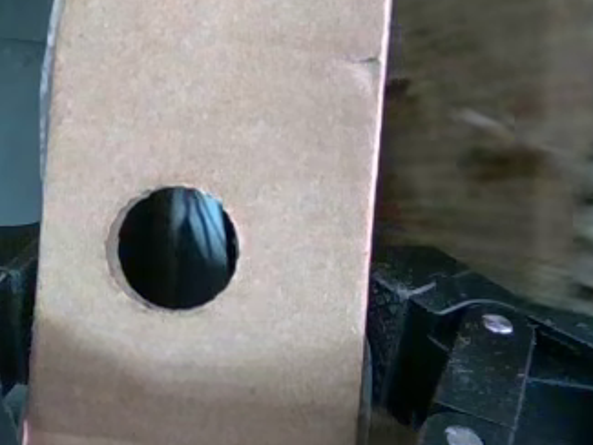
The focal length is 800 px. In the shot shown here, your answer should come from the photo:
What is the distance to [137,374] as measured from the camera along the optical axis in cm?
12.3

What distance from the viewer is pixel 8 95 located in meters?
0.325

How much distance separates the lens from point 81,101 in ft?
0.392

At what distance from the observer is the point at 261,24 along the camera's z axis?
0.123 meters

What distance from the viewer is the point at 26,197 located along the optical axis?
333mm

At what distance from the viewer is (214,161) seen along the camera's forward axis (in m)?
0.123

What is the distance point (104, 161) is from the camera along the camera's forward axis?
0.120 metres

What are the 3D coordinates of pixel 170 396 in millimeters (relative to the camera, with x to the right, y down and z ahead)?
(-20, 27, 124)

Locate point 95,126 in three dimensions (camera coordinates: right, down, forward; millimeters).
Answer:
(-31, -15, 120)

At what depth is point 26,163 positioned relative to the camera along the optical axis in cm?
33.1

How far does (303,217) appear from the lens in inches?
4.94
